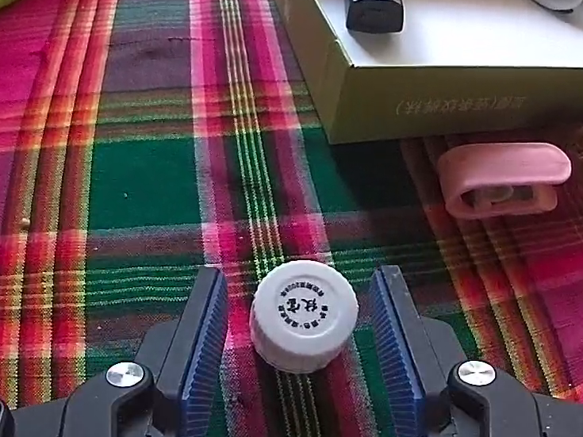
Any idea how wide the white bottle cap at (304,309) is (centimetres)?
Approx. 2.6cm
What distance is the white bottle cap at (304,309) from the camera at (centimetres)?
Approx. 11.7cm
